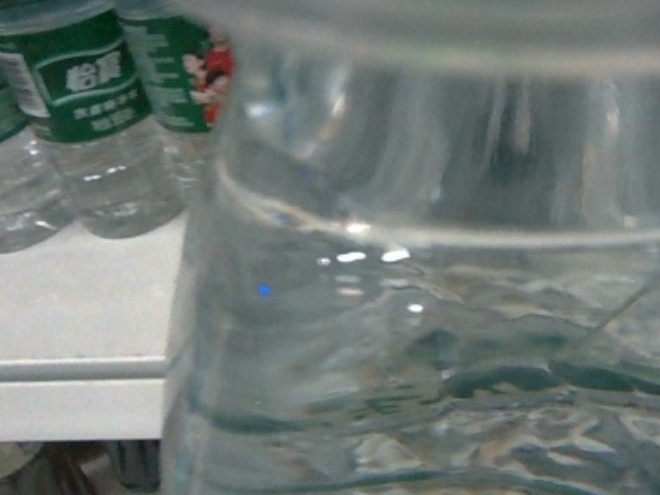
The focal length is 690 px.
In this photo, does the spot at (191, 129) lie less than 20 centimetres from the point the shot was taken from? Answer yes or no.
no

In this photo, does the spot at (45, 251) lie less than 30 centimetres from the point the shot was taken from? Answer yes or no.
no

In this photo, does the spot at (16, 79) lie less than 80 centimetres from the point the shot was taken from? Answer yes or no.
yes

